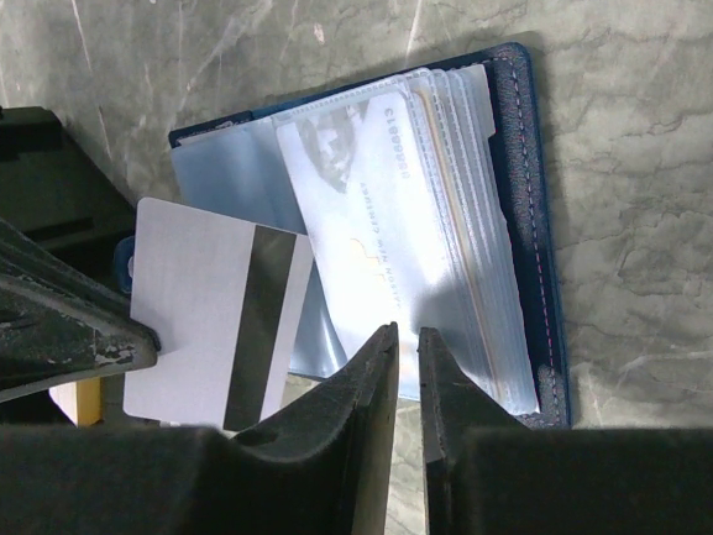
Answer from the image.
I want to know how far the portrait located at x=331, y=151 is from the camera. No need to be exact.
Roughly 151 mm from the viewpoint.
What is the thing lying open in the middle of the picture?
A card holder with clear sleeves
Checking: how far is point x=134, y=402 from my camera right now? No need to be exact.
The camera is 200 mm from point x=134, y=402.
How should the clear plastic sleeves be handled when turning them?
Lift them gently by the edge so they don't tear or crease.
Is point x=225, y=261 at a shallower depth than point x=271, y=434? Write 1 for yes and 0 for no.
0
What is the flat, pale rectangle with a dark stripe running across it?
A magnetic stripe card
